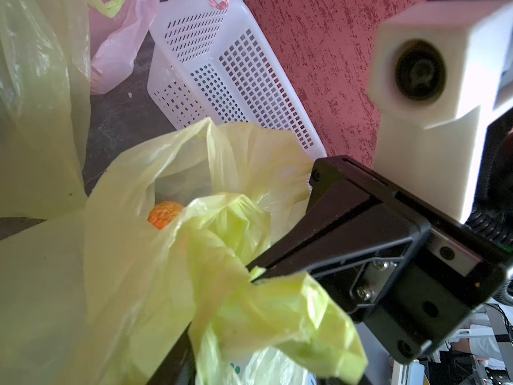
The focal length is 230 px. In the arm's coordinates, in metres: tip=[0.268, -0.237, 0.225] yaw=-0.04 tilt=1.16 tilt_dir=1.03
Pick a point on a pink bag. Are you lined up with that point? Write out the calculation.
Pink bag: at (118, 35)
Spot straight below the gripper: (95, 326)
Gap right in the picture ≈ -0.073 m (as if seen from straight overhead; perspective puts the point's pixel right of the landing spot)
Gap up in the picture ≈ 0.226 m
Picture right, in the arm's axes = (cos(yaw), sin(yaw)) = (cos(-0.04), sin(-0.04)) = (0.999, -0.040)
Picture up, in the arm's axes = (-sin(yaw), cos(yaw)) = (0.040, 0.999)
Move = gap right × picture right + gap up × picture up = -0.073 × (0.999, -0.040) + 0.226 × (0.040, 0.999) = (-0.064, 0.229) m
Goal = tip + move = (0.268, -0.237) + (-0.064, 0.229) = (0.204, -0.008) m
Length of the move = √((-0.064)² + 0.229²) = 0.238 m
Lined up (within 0.02 m)? 0.238 ≥ 0.02, so no
